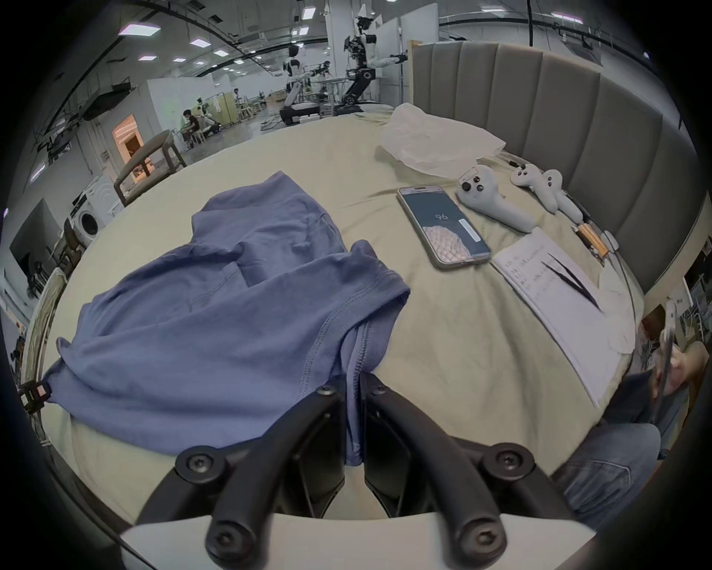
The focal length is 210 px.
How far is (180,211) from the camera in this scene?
348 mm

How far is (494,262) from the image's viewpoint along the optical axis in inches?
7.87

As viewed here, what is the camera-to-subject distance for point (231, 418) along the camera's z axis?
0.398ft

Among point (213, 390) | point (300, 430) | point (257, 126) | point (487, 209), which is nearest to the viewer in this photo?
point (300, 430)

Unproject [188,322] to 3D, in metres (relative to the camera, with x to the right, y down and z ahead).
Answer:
(-0.156, 0.034, 0.154)

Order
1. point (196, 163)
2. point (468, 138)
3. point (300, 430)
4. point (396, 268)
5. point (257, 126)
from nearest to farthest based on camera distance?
point (300, 430), point (396, 268), point (468, 138), point (196, 163), point (257, 126)

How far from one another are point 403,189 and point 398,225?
0.081 m

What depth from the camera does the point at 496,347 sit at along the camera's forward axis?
15.0 centimetres

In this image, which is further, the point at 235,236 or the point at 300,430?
the point at 235,236

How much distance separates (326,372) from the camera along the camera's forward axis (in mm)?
132

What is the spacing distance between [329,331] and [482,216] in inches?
10.34

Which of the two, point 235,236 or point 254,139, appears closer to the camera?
point 235,236

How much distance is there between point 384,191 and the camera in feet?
0.958

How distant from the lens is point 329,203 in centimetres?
28.2

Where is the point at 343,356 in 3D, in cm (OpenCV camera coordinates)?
(-0.8, 4.4, 12.7)

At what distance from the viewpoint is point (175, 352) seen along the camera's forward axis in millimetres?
141

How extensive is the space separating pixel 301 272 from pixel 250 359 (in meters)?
0.079

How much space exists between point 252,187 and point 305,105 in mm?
3869

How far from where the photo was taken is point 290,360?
0.465 ft

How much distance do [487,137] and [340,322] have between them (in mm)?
495

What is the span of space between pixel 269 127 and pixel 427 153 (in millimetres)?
4398

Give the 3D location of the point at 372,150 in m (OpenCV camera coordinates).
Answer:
(0.035, -0.293, 0.399)
